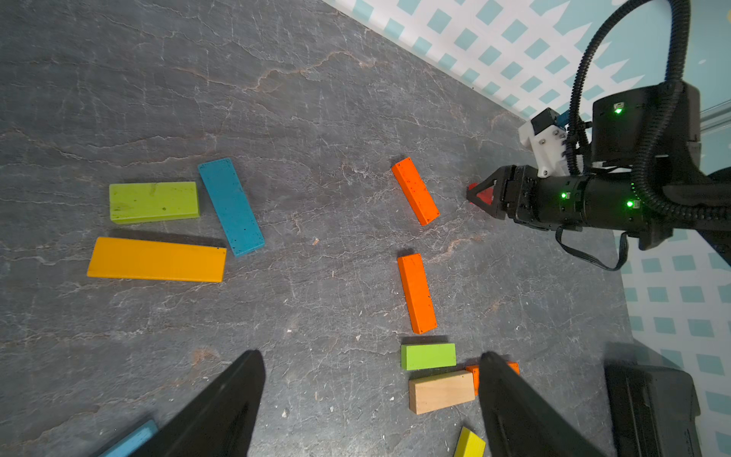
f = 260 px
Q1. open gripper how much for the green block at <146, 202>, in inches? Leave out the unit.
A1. 1.2

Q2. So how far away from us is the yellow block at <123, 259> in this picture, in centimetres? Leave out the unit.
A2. 20.1

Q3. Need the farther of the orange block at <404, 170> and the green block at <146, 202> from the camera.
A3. orange block

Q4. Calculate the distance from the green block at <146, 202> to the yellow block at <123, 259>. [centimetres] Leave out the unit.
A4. 4.6

